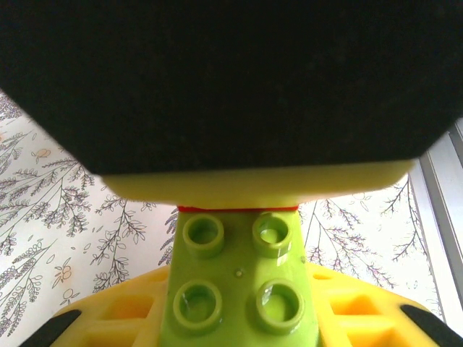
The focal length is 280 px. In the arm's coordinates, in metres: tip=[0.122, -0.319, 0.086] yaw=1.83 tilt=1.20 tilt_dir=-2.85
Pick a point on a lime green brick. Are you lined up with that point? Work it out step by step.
Lime green brick: at (239, 293)
Spot straight below the gripper: (239, 277)
Error right in the image ≈ 0.002 m
Error up in the image ≈ -0.016 m
Image right, in the arm's axes = (cos(yaw), sin(yaw)) = (cos(1.83), sin(1.83)) = (-0.256, 0.967)
Image up, in the arm's axes = (-sin(yaw), cos(yaw)) = (-0.967, -0.256)
Move = error right × image right + error up × image up = 0.002 × (-0.256, 0.967) + (-0.016) × (-0.967, -0.256) = (0.015, 0.006) m
Goal = tip + move = (0.122, -0.319) + (0.015, 0.006) = (0.137, -0.313) m
Length of the move = √(0.015² + 0.006²) = 0.016 m
Lined up (within 0.02 m)? 0.016 < 0.02, so yes
